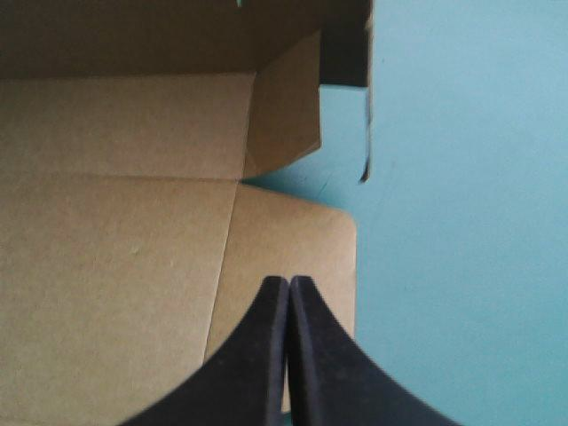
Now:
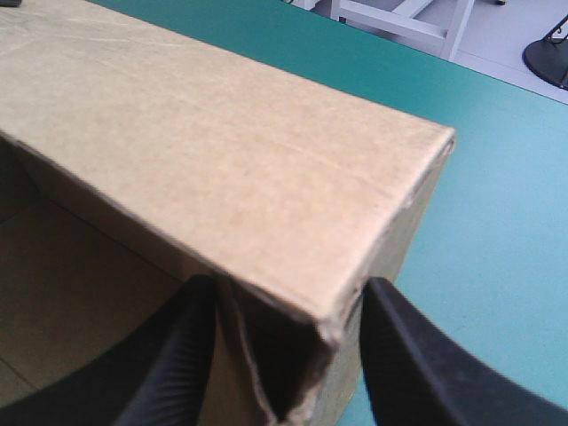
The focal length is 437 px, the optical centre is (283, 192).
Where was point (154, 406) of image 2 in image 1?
on the gripper
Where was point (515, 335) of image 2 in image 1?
[329, 113]
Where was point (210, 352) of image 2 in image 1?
on the gripper
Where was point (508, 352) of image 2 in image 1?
[325, 123]
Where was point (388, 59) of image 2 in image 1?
out of view
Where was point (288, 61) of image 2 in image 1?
out of view
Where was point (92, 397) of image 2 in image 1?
on the gripper
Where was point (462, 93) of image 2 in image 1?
out of view
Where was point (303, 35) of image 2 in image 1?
out of view
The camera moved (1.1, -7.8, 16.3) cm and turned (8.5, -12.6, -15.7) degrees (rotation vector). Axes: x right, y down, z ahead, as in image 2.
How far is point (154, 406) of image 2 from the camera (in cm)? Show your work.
Same point in image 1: it moves with the camera, so can't triangulate
Depth by eye ≈ 7.0 cm
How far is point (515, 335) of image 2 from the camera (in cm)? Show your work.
Same point in image 1: (329, 113)
Lens distortion: small
With the camera's turn undone = (329, 113) rotated by (-8.5, 12.6, 15.7) degrees = (440, 205)
Shift in y = 205 - 335 = -130 px
Pixels from centre = 205 - 192 = 13 px
Depth = (focal length * move down - pixels from centre * move ahead) / shift = (437 * (-7.8) - 13 * 16.3) / (-130) = (-3408.6 - 211.9) / (-130) = -3620.5 / (-130) = 27.9 cm
